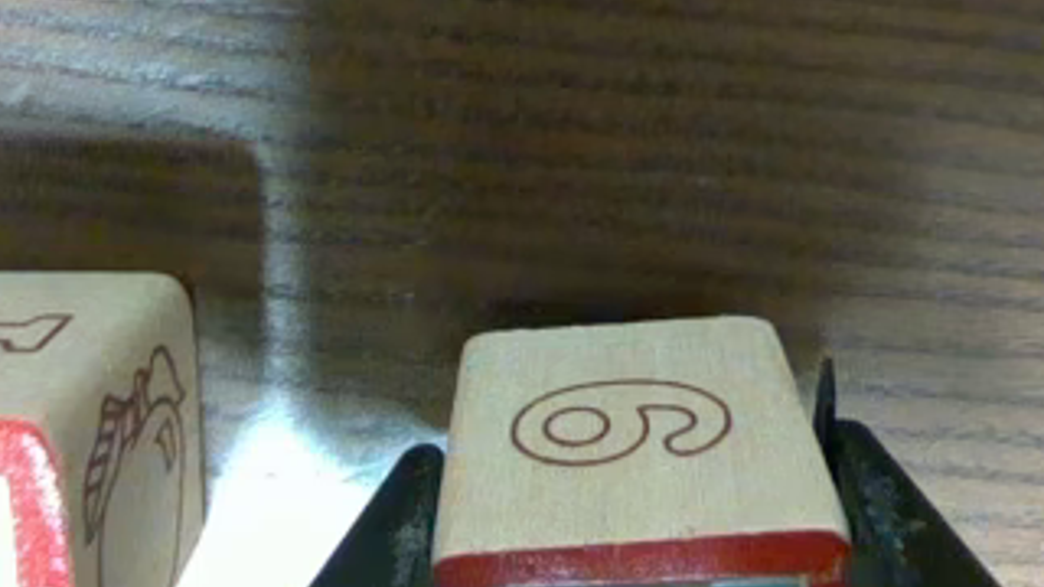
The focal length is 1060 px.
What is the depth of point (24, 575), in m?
0.074
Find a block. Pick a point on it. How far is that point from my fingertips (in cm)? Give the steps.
Where the fingertips would meet: at (609, 536), depth ≈ 9.5 cm
Block: at (641, 526), depth ≈ 7.6 cm
Ahead = object depth − fingertip depth = 7.6 − 9.5 = -1.9 cm
Right of the fingertips ≈ 0.2 cm
Down from the fingertips ≈ -0.8 cm
Straight-line distance = √(ahead² + right² + down²) = √((-1.9)² + 0.2² + (-0.8)²) = 2.1 cm
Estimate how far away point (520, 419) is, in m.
0.089
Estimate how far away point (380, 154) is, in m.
0.100
